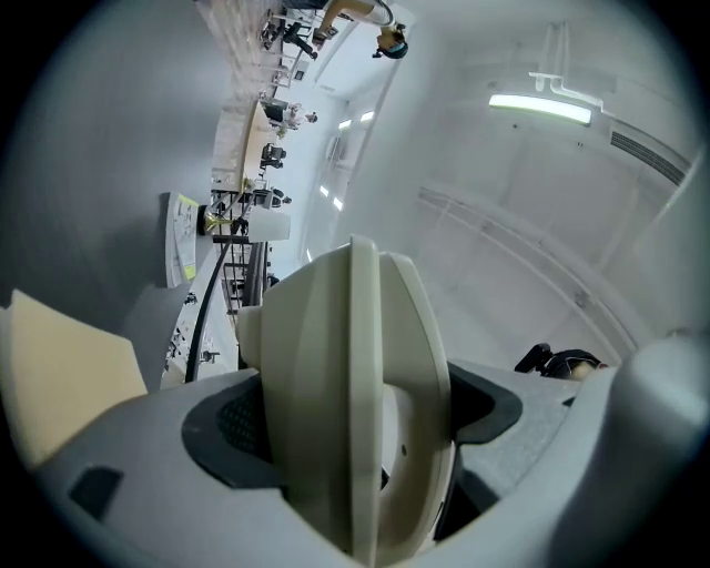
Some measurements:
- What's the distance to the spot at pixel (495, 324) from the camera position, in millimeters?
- 1894 millimeters
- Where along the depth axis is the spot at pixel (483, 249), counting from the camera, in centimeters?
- 200.6 centimeters
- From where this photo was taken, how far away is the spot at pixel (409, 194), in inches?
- 110.0 inches
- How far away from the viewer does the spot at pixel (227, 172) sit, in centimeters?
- 106.2 centimeters
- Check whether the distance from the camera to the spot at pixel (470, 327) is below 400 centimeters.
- yes
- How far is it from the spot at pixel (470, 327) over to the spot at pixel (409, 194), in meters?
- 2.495 meters
